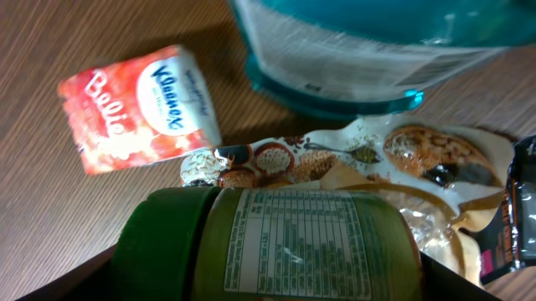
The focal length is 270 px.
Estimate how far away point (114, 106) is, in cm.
12.8
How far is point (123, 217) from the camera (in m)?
0.172
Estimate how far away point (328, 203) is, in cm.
7.8
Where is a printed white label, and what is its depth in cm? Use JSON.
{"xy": [296, 256], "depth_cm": 6.6}
